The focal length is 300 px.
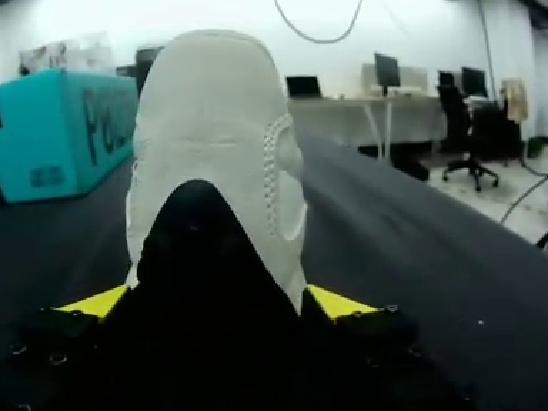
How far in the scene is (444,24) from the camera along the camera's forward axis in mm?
3182

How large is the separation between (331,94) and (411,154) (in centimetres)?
131.6

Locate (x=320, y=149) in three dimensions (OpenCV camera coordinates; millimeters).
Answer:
(81, -94, 505)

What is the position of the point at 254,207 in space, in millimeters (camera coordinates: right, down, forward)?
(-5, 1, 85)

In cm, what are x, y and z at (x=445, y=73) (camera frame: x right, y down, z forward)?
(191.2, -131.9, 263.1)

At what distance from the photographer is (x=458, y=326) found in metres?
0.120

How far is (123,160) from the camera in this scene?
473 mm

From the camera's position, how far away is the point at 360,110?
329.3 centimetres

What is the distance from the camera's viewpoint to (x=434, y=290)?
14.9 cm

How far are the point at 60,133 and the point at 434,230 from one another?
15.11 inches

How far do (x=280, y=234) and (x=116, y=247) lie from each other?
163 millimetres

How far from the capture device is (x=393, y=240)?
0.204m

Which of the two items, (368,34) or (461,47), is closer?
(368,34)

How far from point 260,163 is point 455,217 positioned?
22.0 centimetres

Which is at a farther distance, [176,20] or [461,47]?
[461,47]

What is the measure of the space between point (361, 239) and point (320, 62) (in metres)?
3.276

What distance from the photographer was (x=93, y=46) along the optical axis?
7.841 feet

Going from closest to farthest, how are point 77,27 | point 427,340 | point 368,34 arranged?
point 427,340
point 77,27
point 368,34

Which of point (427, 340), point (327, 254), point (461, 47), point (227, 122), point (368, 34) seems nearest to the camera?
point (227, 122)

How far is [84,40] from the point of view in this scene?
2.388 m

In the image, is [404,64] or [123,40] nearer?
[123,40]

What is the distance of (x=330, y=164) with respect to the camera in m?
0.403

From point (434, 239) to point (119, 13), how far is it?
11.351 ft
